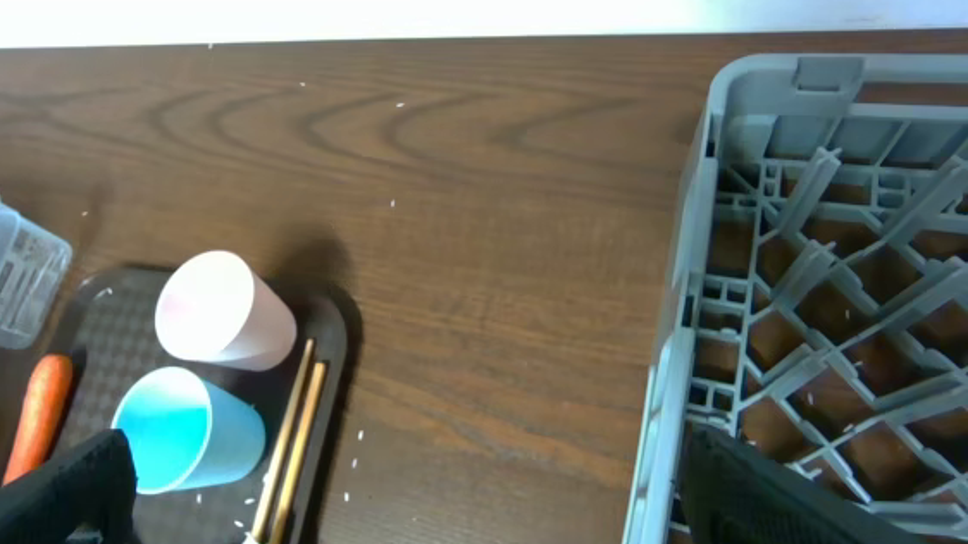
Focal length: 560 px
How far ahead along the tool axis is the light-blue cup at 185,417 from the TCP? No need to be exact.
Answer:
Only counting the approach direction, the light-blue cup at 185,417 is forward of the fingertip plane by 24 centimeters.
If the gripper moves 50 centimeters in the direction it points, is it still short of the pink cup at 228,326, or not? Reply YES or NO.
Answer:
NO
how far left or right do the fingers have to go to be in line with the light-blue cup at 185,417
No need to be exact.
Answer:
The side offset from the fingertips to the light-blue cup at 185,417 works out to 16 centimeters to the left.
